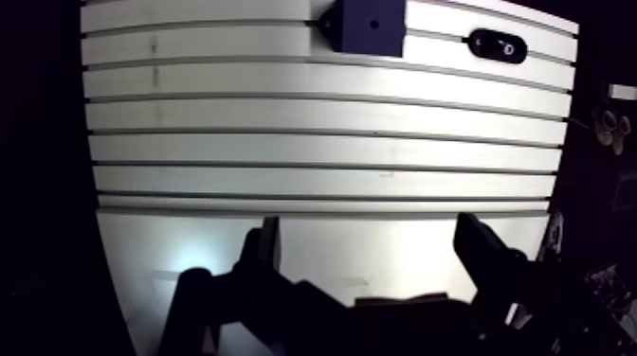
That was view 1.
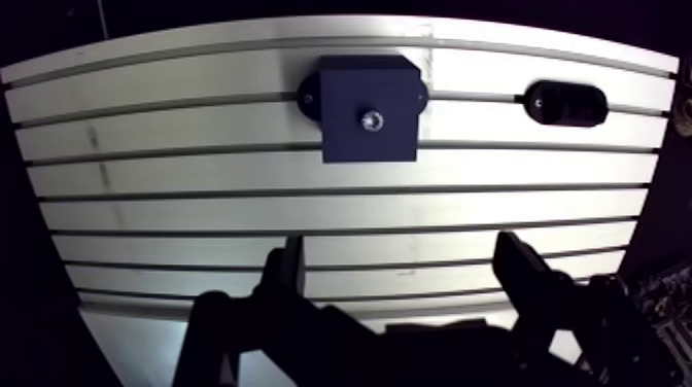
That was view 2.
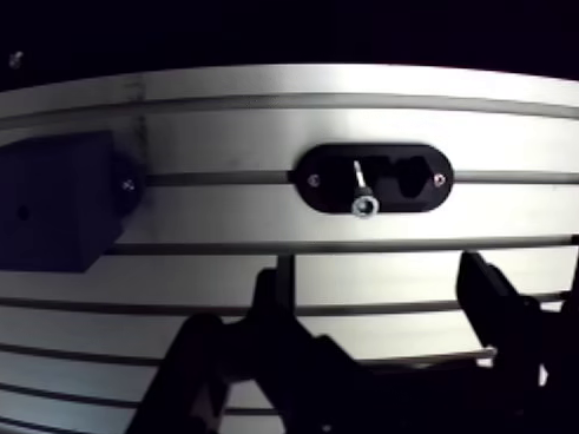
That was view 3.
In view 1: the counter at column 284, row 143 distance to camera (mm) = 512
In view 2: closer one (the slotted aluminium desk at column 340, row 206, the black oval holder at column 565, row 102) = black oval holder
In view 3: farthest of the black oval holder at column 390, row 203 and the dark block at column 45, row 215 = black oval holder
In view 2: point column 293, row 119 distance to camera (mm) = 363
